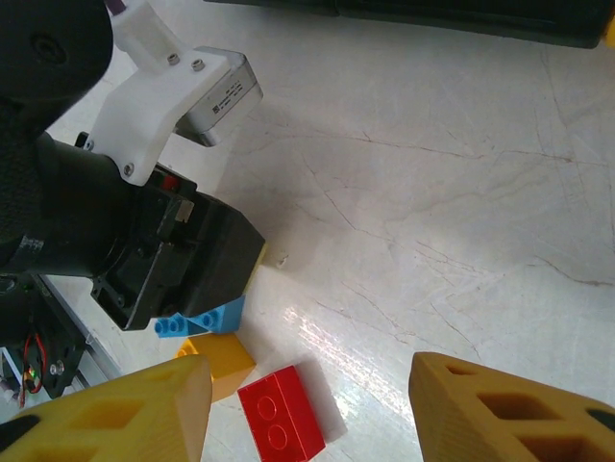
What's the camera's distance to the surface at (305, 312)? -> 230 mm.
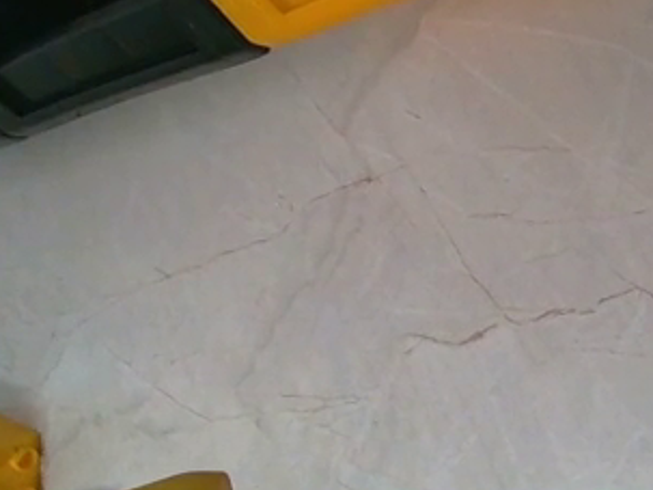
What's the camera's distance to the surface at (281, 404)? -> 269 mm.
